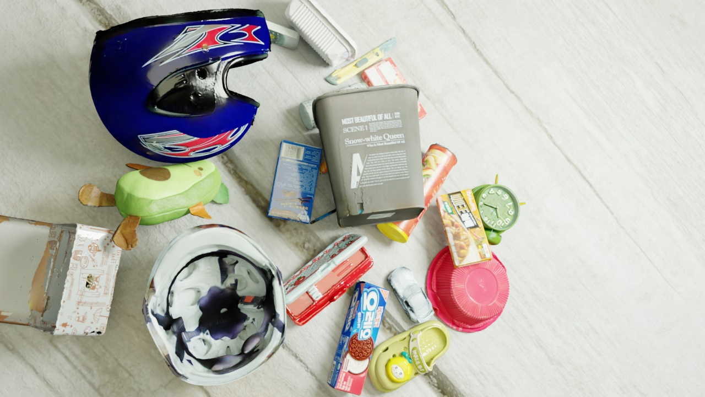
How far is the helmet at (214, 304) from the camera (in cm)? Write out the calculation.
Edges: (213, 224), (213, 385)
Actual span across the view ≈ 28.0 cm
Span in the image = 385 - 224 = 161 px
Focal length ≈ 510 px
Distance from the camera = focal length * actual span / span in the image = 510 * 28.0 / 161 = 88.7 cm
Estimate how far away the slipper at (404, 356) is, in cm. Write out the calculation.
Edges: (368, 376), (449, 333)
Actual span across the view ≈ 17.8 cm
Span in the image = sqrt((449 - 368)^2 + (376 - 333)^2) = 92 px
Distance from the camera = focal length * actual span / span in the image = 510 * 17.8 / 92 = 98.7 cm
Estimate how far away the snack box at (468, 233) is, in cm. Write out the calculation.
Edges: (455, 192), (474, 264)
Actual span across the view ≈ 15.2 cm
Span in the image = sqrt((474 - 455)^2 + (264 - 192)^2) = 74 px
Distance from the camera = focal length * actual span / span in the image = 510 * 15.2 / 74 = 104.8 cm
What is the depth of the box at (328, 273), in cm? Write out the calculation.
Edges: (286, 305), (367, 240)
Actual span across the view ≈ 19.6 cm
Span in the image = sqrt((367 - 286)^2 + (305 - 240)^2) = 104 px
Distance from the camera = focal length * actual span / span in the image = 510 * 19.6 / 104 = 96.1 cm
